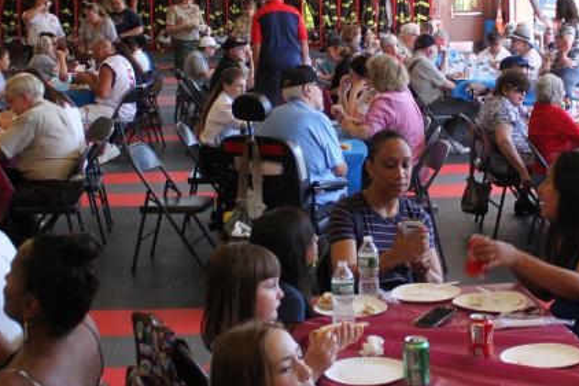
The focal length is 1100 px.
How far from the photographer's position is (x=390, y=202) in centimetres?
463

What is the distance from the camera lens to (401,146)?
4463mm

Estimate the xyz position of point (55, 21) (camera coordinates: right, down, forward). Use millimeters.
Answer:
(-3574, -2635, 16990)

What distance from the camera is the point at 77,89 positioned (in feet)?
37.7

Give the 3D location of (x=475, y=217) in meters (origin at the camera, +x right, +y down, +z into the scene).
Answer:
(1.49, 0.20, 8.71)

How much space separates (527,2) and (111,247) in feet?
57.4

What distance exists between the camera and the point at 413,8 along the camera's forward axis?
25.1 meters

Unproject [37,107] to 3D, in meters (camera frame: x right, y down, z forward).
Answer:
(-1.65, -0.56, 7.32)

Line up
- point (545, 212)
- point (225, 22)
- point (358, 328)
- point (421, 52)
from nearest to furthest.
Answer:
point (358, 328) → point (545, 212) → point (421, 52) → point (225, 22)

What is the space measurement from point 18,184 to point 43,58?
15.6 feet

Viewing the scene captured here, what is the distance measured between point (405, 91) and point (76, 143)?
230 cm

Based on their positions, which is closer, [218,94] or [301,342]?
[301,342]

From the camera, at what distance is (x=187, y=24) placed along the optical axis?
50.7ft

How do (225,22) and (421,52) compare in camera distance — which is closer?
(421,52)

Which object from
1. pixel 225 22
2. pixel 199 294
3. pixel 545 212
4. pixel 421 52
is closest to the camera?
pixel 545 212

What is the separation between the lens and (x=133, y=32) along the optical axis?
13.7 meters

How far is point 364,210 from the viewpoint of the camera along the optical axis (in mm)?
4603

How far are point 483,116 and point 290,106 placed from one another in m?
1.86

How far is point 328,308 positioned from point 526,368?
88cm

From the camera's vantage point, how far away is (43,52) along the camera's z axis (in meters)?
13.5

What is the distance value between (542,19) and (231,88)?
13511 mm

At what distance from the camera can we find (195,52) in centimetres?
1289

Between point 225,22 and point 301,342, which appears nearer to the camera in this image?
point 301,342
